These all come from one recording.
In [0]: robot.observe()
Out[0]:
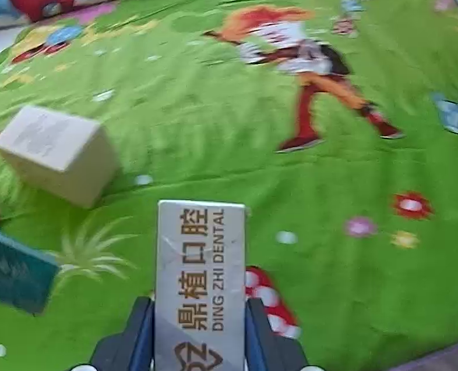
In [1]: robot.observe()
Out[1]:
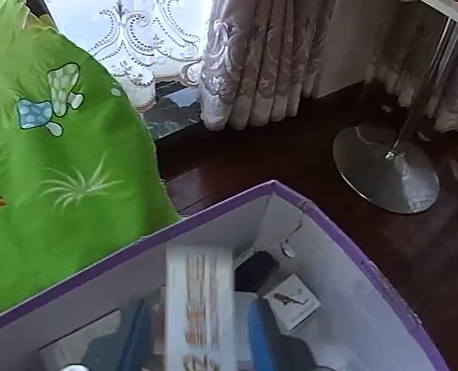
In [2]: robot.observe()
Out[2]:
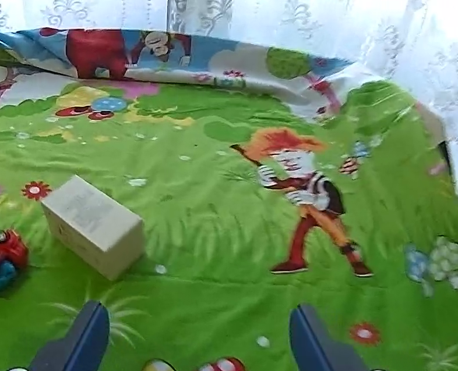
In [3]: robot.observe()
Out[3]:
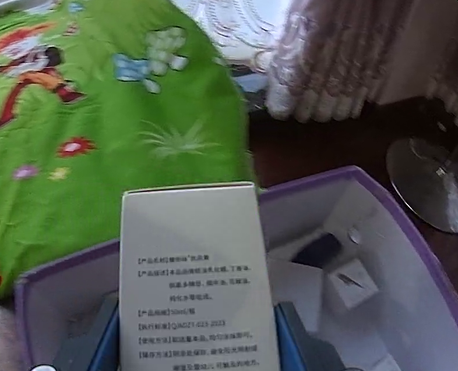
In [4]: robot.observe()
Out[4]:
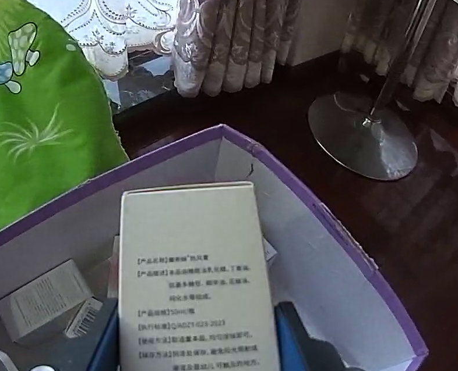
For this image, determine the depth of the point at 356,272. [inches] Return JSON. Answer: {"answer_in": 9.7}
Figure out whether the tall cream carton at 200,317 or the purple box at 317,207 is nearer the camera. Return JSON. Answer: {"answer": "tall cream carton"}
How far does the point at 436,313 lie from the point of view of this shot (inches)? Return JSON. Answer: {"answer_in": 33.9}
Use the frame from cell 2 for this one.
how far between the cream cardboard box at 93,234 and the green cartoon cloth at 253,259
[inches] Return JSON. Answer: {"answer_in": 6.4}
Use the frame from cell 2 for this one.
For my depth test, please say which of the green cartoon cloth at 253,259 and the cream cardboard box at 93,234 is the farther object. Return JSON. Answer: {"answer": "green cartoon cloth"}
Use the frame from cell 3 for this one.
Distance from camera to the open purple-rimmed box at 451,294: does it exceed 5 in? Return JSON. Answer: {"answer": true}
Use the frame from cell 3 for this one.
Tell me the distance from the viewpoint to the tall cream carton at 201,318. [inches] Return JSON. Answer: {"answer_in": 4.2}
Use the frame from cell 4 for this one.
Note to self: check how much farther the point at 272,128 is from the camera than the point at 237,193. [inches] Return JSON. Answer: {"answer_in": 41.3}
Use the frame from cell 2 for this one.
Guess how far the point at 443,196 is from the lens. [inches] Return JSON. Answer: {"answer_in": 14.7}
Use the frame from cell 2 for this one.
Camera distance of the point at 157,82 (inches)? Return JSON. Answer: {"answer_in": 23.7}
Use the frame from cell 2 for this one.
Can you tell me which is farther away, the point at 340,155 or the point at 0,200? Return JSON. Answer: {"answer": "point at 340,155"}
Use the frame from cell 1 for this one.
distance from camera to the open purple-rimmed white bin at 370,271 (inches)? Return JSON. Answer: {"answer_in": 10.0}
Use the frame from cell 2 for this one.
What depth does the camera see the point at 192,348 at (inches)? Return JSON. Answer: {"answer_in": 11.3}
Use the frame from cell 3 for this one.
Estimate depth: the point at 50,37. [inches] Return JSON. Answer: {"answer_in": 17.2}
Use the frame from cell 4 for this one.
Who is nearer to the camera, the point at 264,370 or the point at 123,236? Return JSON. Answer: {"answer": "point at 264,370"}
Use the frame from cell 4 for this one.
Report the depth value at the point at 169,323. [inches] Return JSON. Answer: {"answer_in": 4.1}
